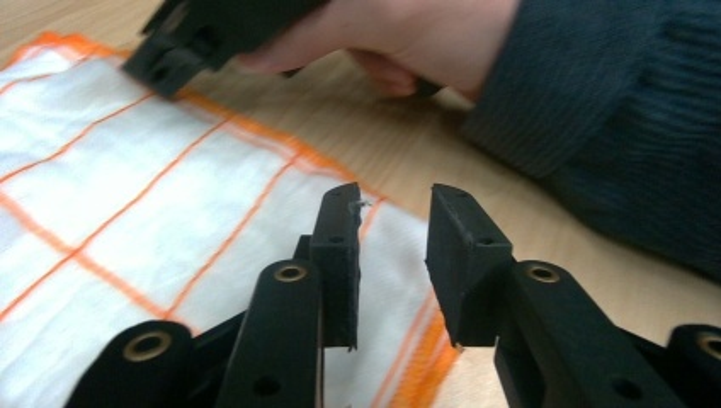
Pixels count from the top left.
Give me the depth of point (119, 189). 15.5 centimetres
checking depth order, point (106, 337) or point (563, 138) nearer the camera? Point (106, 337)
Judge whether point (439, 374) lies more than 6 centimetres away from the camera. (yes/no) Yes
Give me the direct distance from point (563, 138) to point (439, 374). 10.4 centimetres
